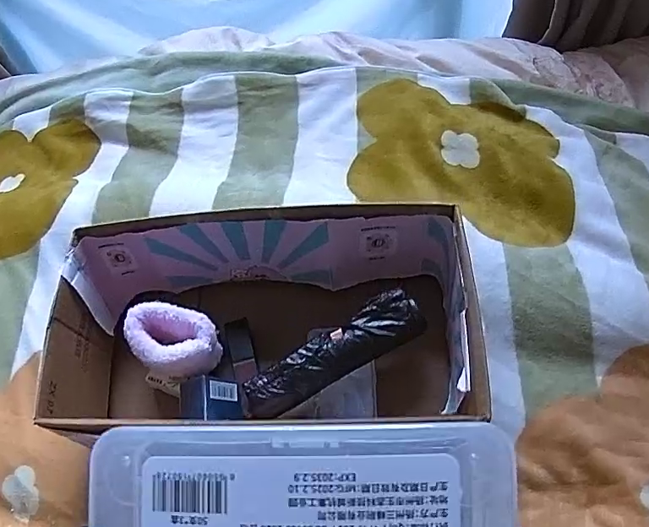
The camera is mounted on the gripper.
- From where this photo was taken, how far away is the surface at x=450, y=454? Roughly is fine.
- The depth is 9 centimetres.
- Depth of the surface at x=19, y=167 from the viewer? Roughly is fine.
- 63 centimetres or so.
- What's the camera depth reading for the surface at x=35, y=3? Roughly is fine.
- 88 centimetres or so.
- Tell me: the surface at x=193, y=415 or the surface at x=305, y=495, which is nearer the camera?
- The closer one is the surface at x=305, y=495.
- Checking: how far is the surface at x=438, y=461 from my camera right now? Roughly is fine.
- Depth: 9 centimetres.
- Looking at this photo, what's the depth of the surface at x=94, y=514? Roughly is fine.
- Roughly 9 centimetres from the viewpoint.
